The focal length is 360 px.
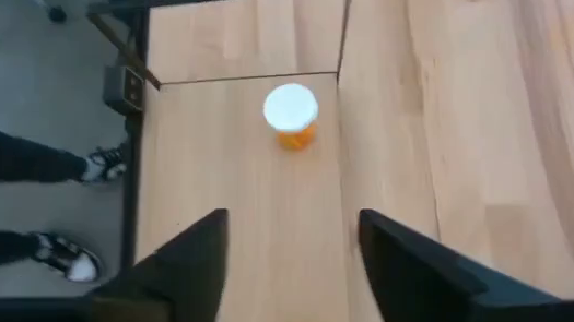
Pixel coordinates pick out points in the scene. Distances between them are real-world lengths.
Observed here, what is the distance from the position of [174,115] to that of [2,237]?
99.4cm

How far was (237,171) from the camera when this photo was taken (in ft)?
1.189

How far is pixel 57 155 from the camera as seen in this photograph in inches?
41.52

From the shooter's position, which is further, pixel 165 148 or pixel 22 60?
pixel 22 60

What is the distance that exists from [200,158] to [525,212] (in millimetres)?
339

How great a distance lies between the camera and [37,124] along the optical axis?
1334 millimetres

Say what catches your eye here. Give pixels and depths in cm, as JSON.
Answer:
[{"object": "new bottle", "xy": [290, 115], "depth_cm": 30.0}]

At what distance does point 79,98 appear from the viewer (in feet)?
4.434

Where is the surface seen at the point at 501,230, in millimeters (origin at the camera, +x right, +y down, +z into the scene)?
(218, 71, 373)

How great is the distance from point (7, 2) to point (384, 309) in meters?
2.041

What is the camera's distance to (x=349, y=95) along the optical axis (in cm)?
41.9

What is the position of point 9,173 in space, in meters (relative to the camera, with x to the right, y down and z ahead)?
(-0.735, 0.032, 0.883)

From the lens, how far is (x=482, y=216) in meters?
0.378

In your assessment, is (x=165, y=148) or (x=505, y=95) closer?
(x=165, y=148)

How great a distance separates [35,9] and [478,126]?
1.809 m

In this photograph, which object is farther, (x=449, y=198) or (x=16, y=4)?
(x=16, y=4)

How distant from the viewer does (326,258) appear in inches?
13.26

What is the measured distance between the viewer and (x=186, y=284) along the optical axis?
65mm
